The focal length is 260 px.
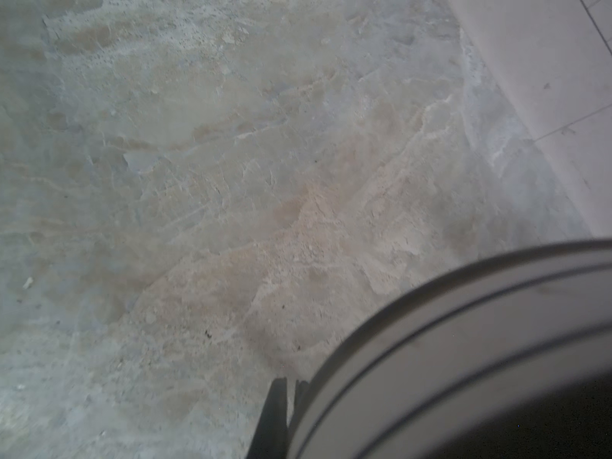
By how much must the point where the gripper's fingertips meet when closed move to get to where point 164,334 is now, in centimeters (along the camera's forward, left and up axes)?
(4.2, 6.9, 0.2)

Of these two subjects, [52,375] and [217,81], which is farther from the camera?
[217,81]

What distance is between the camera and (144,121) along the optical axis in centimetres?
15.3

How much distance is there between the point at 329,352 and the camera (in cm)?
17.1

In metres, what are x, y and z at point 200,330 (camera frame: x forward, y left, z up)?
(0.140, 0.061, -0.055)

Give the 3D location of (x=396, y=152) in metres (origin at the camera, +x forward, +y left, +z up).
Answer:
(0.239, -0.079, 0.063)

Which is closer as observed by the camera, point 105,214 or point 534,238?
point 105,214

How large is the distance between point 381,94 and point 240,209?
17.1cm

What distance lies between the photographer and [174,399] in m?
0.128

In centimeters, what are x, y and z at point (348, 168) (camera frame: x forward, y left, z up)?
(21.2, -3.3, 4.5)

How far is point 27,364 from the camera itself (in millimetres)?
106

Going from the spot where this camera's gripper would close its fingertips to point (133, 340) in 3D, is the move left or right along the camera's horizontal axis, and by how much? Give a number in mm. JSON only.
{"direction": "left", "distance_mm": 83}

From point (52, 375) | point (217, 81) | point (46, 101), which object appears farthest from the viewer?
point (217, 81)

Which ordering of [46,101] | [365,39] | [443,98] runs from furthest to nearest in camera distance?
[443,98] → [365,39] → [46,101]

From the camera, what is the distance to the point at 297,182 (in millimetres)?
189

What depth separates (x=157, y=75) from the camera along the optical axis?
16.2 centimetres

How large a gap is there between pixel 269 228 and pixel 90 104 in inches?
4.87

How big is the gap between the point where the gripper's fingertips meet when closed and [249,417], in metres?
0.073

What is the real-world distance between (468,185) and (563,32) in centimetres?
20.1

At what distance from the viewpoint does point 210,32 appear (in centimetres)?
18.6

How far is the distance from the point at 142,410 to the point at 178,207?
4.07 inches

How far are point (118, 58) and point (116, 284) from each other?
12.9cm

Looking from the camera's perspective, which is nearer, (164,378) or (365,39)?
(164,378)

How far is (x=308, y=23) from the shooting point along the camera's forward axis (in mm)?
228

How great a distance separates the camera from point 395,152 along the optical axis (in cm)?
23.8

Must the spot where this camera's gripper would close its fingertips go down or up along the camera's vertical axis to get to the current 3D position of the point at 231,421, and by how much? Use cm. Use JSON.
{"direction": "down", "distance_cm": 4.6}

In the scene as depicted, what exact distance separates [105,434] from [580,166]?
1.763 ft
